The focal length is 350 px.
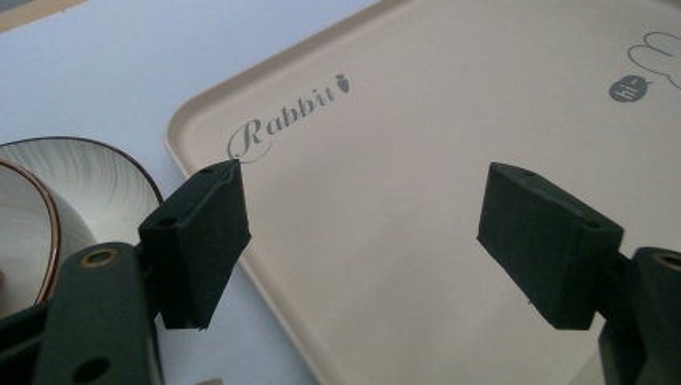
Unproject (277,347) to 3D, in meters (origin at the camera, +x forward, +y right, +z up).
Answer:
(0.162, -0.030, -0.072)

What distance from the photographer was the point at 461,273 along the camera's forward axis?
173 mm

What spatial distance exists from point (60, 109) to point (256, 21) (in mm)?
168

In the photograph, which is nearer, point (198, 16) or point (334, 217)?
point (334, 217)

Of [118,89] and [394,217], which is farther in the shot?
[118,89]

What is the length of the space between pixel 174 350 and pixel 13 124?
0.22m

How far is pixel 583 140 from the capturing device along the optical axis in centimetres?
21.3

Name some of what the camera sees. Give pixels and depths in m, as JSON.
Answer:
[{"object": "plate", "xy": [103, 169], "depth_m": 0.197}, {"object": "tray", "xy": [418, 161], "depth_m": 0.211}]

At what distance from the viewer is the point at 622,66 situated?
0.802 feet

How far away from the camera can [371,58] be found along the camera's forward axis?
0.26m

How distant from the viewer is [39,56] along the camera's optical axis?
297 millimetres

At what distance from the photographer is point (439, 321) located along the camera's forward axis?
0.16 meters

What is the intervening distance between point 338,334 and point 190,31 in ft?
0.93

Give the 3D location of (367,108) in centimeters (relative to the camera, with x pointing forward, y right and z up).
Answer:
(23.8, 1.8, 5.8)

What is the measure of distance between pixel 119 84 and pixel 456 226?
10.67 inches

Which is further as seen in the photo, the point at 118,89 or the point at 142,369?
the point at 118,89

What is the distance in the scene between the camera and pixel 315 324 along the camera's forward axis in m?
0.16

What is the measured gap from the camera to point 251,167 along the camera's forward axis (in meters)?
0.22
